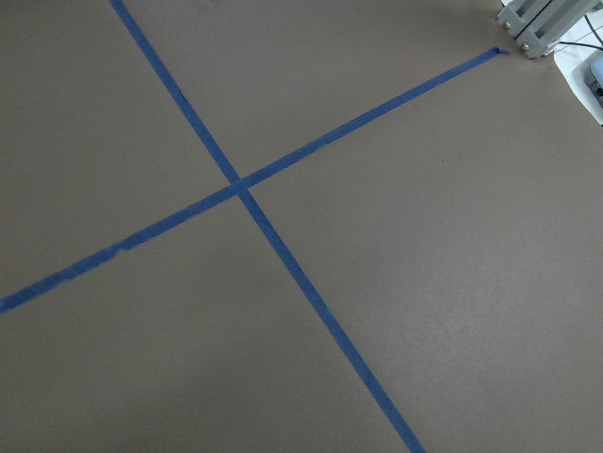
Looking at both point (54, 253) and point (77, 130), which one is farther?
point (77, 130)

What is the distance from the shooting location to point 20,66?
1.133 ft

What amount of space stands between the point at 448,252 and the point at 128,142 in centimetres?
28.3

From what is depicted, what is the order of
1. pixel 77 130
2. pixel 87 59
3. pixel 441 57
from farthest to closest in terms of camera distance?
pixel 441 57, pixel 87 59, pixel 77 130

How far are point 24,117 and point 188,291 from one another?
0.184 metres

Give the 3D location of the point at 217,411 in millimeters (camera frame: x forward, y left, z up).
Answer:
(295, 58, -126)

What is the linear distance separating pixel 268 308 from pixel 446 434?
0.164 metres

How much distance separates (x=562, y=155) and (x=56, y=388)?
0.499m

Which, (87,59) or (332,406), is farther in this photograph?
(87,59)

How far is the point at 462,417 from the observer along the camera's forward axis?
1.099 ft

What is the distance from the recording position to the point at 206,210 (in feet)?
1.122

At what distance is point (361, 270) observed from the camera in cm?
35.7

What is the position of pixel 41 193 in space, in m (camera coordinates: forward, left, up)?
(0.315, 0.189, 0.023)

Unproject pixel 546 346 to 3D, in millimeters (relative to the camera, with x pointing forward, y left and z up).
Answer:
(374, -210, -105)

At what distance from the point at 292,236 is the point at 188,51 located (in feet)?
0.631

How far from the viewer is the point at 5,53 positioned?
346mm

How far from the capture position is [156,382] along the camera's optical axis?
29.2 cm

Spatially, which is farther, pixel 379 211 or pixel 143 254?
pixel 379 211

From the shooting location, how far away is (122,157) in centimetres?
34.0

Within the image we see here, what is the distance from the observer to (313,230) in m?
0.358

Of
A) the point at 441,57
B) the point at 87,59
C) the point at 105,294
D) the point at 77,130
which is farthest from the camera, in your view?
the point at 441,57

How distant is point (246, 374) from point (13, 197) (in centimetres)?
20.8

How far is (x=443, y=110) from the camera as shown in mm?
438
